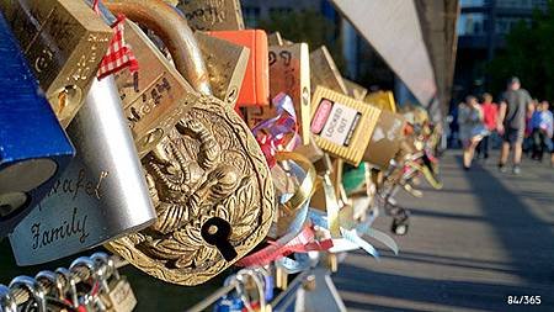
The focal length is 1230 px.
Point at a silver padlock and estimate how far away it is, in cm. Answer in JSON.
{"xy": [89, 188], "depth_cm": 39.7}
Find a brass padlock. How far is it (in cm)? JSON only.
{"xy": [150, 93], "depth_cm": 42.0}
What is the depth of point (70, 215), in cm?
41.0
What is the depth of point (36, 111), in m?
0.338
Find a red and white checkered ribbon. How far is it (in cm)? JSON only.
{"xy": [117, 53], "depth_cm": 38.6}
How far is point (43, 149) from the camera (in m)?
0.332
